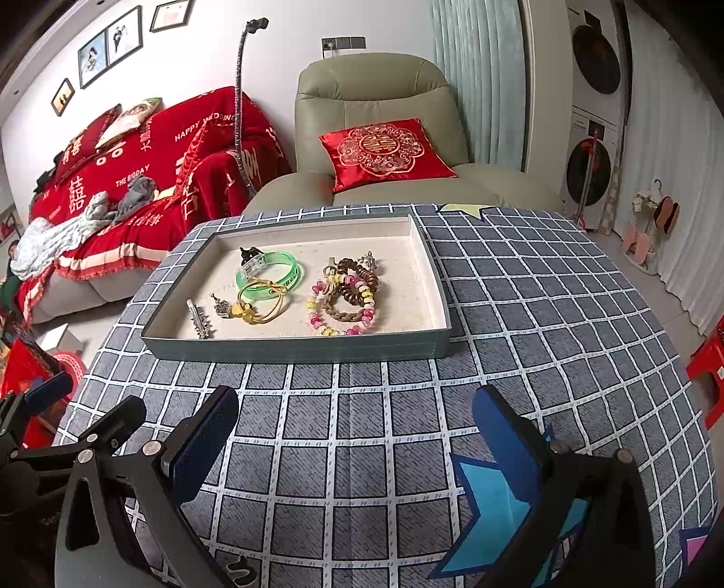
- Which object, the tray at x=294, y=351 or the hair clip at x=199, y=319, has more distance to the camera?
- The hair clip.
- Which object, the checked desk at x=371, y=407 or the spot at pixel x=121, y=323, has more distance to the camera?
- The spot at pixel x=121, y=323.
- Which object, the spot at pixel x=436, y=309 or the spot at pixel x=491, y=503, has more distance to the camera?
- The spot at pixel x=436, y=309.
